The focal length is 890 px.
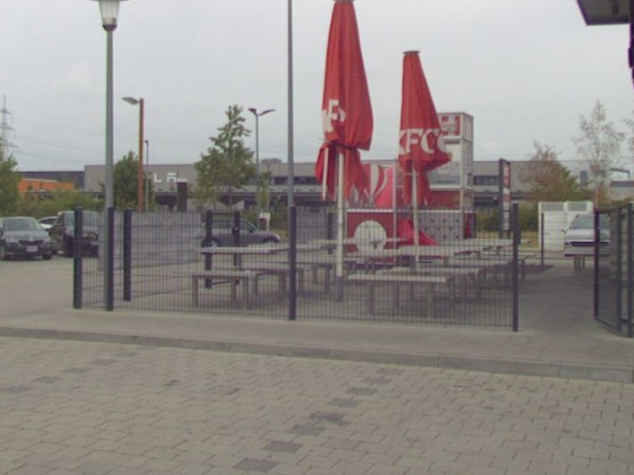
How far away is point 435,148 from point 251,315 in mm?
7389

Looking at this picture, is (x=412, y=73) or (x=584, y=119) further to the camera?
(x=584, y=119)

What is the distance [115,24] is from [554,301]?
6914mm

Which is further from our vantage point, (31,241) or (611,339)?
(31,241)

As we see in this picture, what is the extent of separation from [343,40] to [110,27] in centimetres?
325

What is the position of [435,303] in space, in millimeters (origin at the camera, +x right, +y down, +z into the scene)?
(1546, 836, 12144)

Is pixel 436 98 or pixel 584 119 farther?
pixel 584 119

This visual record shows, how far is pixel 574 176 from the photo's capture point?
67.5 meters

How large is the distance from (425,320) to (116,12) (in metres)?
5.48

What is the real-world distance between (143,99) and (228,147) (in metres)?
5.73

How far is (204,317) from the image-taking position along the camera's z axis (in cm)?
1009

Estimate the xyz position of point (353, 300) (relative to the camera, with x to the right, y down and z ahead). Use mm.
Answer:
(490, 838, 12464)

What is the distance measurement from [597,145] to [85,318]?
57848 millimetres

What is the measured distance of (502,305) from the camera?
466 inches

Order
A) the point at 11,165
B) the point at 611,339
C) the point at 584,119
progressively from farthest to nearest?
1. the point at 584,119
2. the point at 11,165
3. the point at 611,339

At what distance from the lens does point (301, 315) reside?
10512 mm

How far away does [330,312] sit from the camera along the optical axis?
10.9m

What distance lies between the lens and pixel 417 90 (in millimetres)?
16658

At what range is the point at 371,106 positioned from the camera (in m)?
12.8

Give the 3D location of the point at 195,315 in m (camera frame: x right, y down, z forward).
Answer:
(-1.42, 0.88, 10.35)

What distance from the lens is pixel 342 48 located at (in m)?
12.5

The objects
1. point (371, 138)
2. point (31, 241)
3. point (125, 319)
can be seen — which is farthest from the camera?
point (31, 241)

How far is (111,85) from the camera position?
37.4 ft
